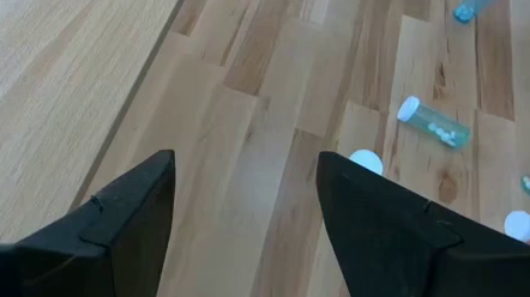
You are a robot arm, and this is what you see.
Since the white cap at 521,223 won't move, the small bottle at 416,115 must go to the right in the image to meet it.
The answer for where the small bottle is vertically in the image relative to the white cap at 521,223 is up.
